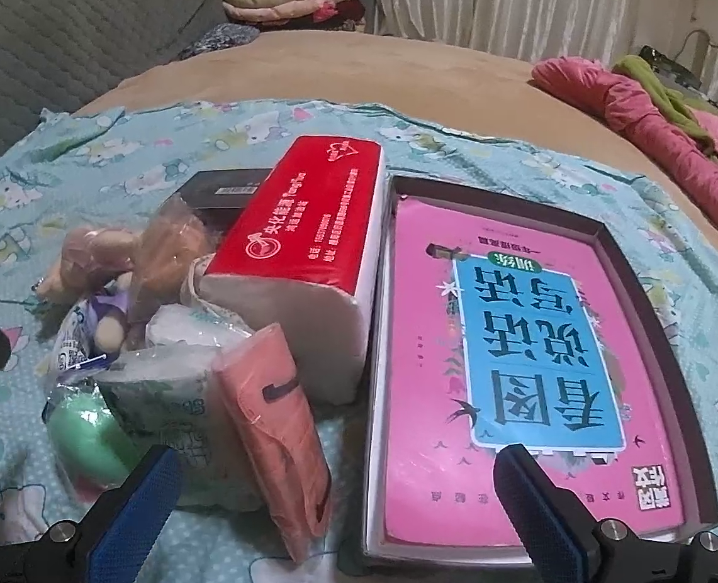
Q1. Going by depth from the camera, is the green soft ball at (88, 435) the nearer one relative to the pink book at (513, 360)? Yes or no?
A1. Yes.

Q2. Which is nearer in depth, the pink pack at (280, 429) or the tray at (639, 309)? Tell me briefly.
A2. Looks like the pink pack.

Q3. distance camera the red tissue pack at (311, 240)
Report lengths in m. Tell me briefly.
A3. The red tissue pack at (311, 240) sits about 0.181 meters away.

Q4. What's the depth to the green tissue pack at (179, 397) in m? Tell me briefly.
A4. 0.124 meters from the camera.

Q5. What is the depth value of the surface at (466, 426) in m? Tell me briefly.
A5. About 0.201 meters.

